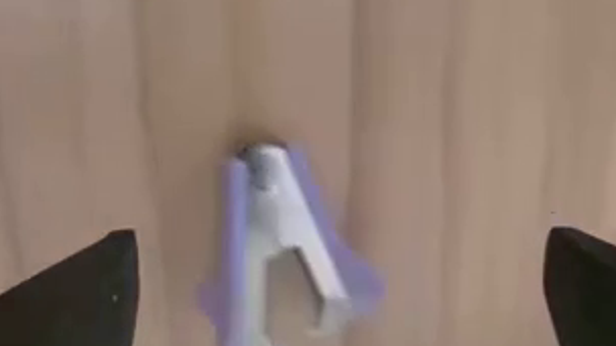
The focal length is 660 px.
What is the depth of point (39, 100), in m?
0.164
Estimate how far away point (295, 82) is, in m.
0.175
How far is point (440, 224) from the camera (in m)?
0.194
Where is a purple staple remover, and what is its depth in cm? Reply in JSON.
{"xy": [279, 220], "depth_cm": 17.0}
